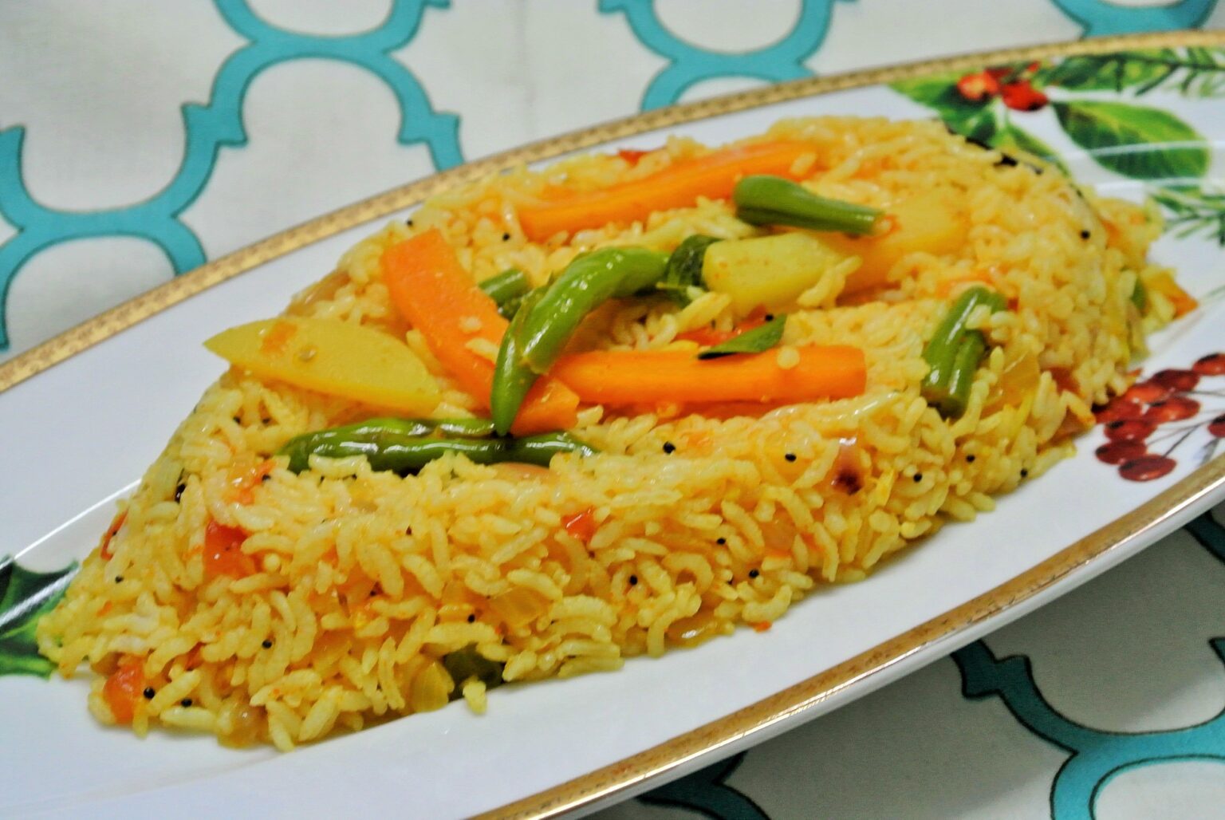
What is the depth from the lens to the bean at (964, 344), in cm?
55.3
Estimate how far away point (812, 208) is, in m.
0.581
